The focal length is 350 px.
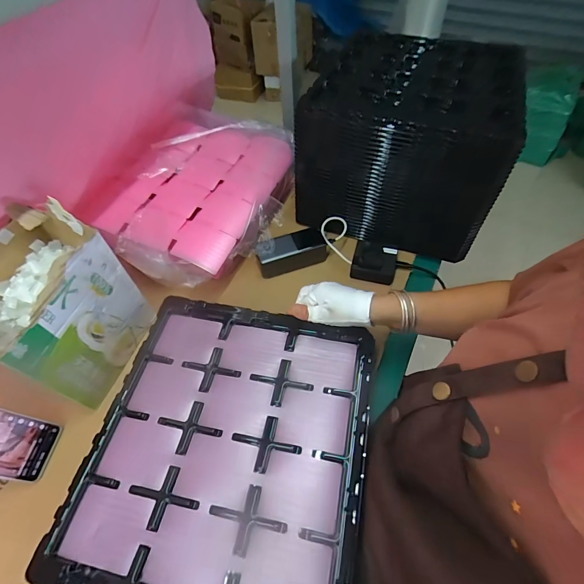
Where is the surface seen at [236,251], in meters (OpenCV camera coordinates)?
(-0.099, -0.073, 0.621)

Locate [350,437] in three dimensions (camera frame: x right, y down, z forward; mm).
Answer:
(74, 184, 439)

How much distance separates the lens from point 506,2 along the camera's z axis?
1.629 ft

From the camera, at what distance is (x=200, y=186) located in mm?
691

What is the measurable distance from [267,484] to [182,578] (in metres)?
0.125

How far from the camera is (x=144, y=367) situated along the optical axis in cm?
51.7

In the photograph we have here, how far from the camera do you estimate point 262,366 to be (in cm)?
50.9

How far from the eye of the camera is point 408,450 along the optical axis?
1.073 feet

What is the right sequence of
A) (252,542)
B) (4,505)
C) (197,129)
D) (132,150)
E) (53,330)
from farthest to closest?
(197,129) > (132,150) > (4,505) > (53,330) > (252,542)

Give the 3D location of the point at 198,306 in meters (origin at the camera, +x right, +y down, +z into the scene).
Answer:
(-0.152, 0.023, 0.565)

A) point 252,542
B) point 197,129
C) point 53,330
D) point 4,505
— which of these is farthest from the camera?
point 197,129

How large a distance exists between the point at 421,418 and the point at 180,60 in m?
0.848

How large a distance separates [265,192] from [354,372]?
1.328ft

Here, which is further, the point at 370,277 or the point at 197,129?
the point at 197,129

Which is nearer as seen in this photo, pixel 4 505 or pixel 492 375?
pixel 492 375

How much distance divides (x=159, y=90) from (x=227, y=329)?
1.960 feet

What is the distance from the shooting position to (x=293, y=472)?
1.388 feet

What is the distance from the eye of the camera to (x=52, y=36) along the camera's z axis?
566 mm

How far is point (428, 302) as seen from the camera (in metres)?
0.491

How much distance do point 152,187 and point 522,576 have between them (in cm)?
73.8

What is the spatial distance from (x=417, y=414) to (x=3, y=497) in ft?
1.894

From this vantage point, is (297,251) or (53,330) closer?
(53,330)

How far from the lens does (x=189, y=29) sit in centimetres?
73.4
